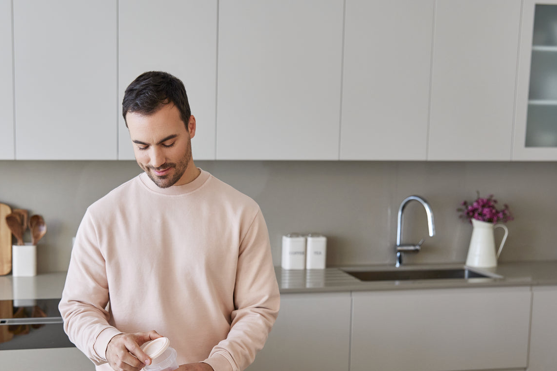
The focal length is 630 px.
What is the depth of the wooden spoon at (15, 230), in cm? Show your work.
Edge pixels: (15, 212), (17, 244)
Actual span across the line of sight ≈ 15.2 cm
Span in the image = √((17 − 15)² + (244 − 212)²) = 32 px
Distance = focal length × actual span ÷ span in the image = 630 × 15.2 ÷ 32 = 299.2 cm
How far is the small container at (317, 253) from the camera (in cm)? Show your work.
Edge pixels: (316, 233), (315, 269)
Actual span across the line of sight ≈ 17.7 cm
Span in the image = √((316 − 315)² + (269 − 233)²) = 36 px
Distance = focal length × actual span ÷ span in the image = 630 × 17.7 ÷ 36 = 309.8 cm
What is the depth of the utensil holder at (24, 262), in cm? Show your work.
Edge pixels: (24, 244), (24, 277)
Actual span across the line of sight ≈ 15.3 cm
Span in the image = 277 − 244 = 33 px
Distance = focal length × actual span ÷ span in the image = 630 × 15.3 ÷ 33 = 292.1 cm
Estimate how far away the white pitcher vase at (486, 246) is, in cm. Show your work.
Edge pixels: (489, 222), (483, 268)
Actual span across the line of sight ≈ 23.5 cm
Span in the image = √((489 − 483)² + (268 − 222)²) = 46 px
Distance = focal length × actual span ÷ span in the image = 630 × 23.5 ÷ 46 = 321.8 cm
